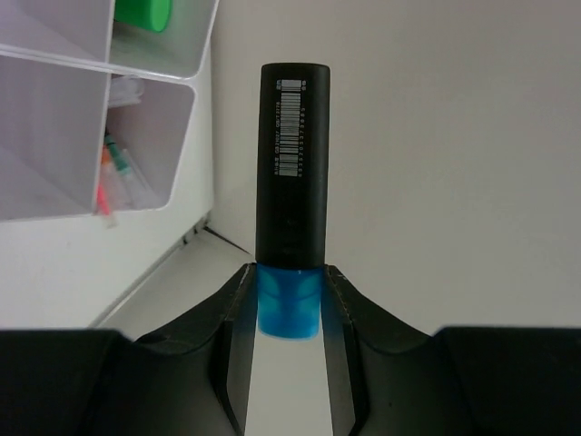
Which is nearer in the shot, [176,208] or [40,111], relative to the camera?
[40,111]

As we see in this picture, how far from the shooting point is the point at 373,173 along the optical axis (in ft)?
1.331

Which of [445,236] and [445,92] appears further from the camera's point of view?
[445,236]

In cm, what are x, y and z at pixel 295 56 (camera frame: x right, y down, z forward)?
(0.9, -16.4, 36.5)

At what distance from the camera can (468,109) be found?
302 millimetres

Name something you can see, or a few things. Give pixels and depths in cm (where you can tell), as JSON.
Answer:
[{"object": "black-barrelled highlighter", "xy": [292, 163], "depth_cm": 12.0}, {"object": "green highlighter", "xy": [145, 11]}]

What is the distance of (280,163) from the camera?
0.120 metres

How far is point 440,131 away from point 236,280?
0.282 metres

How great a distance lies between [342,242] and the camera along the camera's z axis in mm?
521

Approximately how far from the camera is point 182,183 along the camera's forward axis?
540mm

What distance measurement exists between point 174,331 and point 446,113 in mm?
313

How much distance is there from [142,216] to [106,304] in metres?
0.156

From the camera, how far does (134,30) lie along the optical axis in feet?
0.692

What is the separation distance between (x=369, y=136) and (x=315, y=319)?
28.5cm

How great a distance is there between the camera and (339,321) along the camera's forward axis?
8.3 cm

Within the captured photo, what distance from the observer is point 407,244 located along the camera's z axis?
1.472ft

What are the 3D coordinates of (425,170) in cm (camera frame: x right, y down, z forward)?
(14.1, -4.7, 36.5)

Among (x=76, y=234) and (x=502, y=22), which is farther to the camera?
(x=76, y=234)
